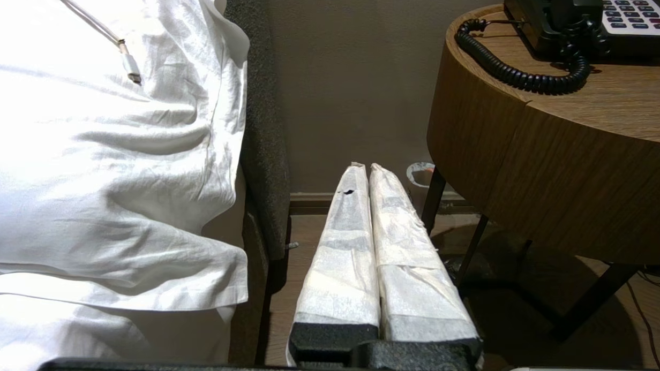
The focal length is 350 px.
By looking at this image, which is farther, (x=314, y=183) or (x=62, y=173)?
(x=314, y=183)

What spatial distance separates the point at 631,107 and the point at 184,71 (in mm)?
462

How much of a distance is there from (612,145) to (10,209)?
1.532 ft

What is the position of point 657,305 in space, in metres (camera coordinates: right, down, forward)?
(0.781, 0.287, 0.788)

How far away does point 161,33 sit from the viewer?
14.11 inches

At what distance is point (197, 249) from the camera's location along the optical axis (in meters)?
0.283

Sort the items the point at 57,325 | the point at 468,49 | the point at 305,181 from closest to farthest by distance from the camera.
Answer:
the point at 57,325, the point at 468,49, the point at 305,181

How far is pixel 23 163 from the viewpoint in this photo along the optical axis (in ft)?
0.750

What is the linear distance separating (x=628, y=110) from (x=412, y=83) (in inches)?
18.75

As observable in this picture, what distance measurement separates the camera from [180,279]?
0.918 feet

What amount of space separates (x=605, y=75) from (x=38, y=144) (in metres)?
0.544

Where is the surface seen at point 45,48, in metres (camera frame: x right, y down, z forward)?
(-0.240, -0.116, 0.293)

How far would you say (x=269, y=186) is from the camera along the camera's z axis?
64.2cm

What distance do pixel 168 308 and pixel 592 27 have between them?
1.685 feet

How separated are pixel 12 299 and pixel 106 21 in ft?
0.855

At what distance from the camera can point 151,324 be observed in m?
0.267

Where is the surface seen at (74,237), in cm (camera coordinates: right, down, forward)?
(-17.3, 3.6, 23.1)

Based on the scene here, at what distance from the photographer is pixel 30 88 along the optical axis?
0.265 m

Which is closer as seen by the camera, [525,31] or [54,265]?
[54,265]

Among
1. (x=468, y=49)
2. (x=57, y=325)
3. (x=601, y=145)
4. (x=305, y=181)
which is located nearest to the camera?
(x=57, y=325)

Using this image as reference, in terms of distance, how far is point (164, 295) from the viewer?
26.5 cm

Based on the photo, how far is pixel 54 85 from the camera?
27.8cm
